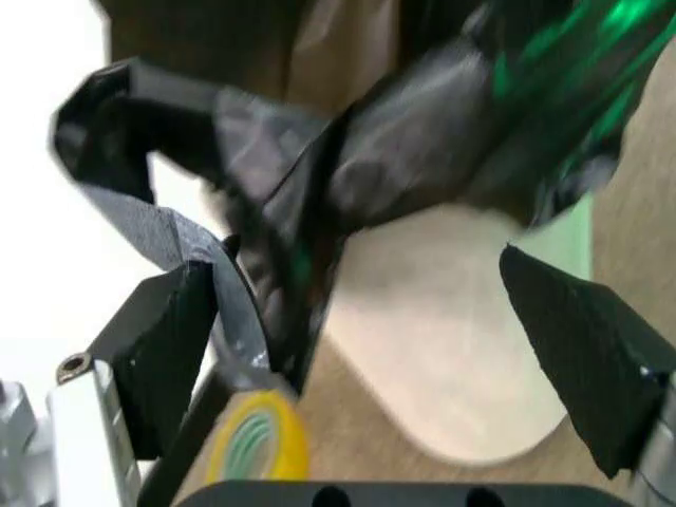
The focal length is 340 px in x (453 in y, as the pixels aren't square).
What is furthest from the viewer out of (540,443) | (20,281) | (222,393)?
(222,393)

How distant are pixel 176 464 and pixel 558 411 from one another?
460 millimetres

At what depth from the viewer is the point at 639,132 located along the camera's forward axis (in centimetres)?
36.6

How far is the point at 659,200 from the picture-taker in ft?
1.073

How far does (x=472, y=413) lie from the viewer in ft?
0.960

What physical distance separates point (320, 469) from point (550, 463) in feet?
0.739

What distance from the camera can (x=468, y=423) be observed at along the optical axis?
0.296 meters

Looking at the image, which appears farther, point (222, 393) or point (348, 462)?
point (222, 393)

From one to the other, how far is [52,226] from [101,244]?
4.7 centimetres

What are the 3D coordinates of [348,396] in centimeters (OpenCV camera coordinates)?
(1.4, 12.7, 41.1)

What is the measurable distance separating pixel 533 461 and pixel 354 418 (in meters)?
0.182

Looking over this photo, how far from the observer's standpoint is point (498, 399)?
0.935ft

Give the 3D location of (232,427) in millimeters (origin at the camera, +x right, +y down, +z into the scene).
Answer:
(-127, 158, 419)

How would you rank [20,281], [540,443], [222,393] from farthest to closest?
[222,393]
[20,281]
[540,443]

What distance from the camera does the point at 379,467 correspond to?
0.343 meters

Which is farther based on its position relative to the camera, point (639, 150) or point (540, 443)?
point (639, 150)

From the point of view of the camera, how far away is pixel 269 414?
1.386 feet

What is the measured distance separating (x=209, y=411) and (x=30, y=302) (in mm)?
236

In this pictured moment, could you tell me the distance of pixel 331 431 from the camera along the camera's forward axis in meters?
0.398

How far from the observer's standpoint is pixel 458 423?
0.976ft

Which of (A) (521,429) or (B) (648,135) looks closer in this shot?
(A) (521,429)

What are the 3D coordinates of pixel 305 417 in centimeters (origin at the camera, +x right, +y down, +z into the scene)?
(-3.9, 15.2, 42.7)

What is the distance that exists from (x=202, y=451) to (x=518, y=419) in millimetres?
408
